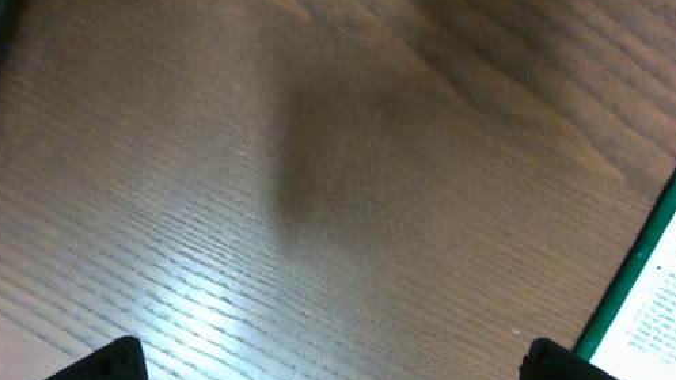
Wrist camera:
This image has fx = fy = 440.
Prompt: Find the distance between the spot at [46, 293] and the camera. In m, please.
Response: Looks like 0.190 metres.

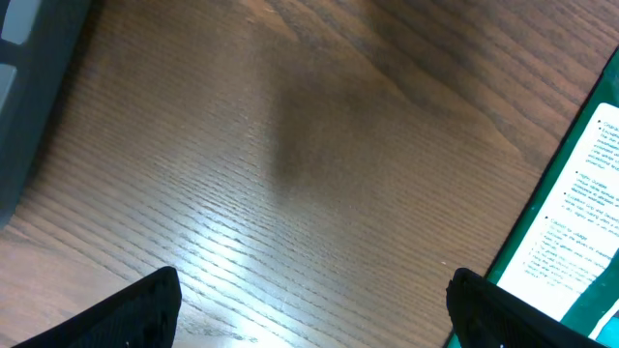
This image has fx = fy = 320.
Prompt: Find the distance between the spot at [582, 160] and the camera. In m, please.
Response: Looks like 0.195 metres.

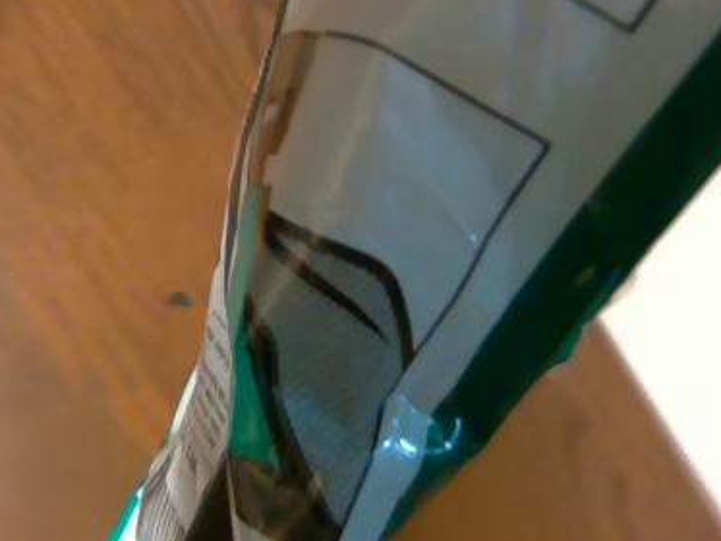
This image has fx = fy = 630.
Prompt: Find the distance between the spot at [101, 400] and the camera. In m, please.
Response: Looks like 0.360 metres.

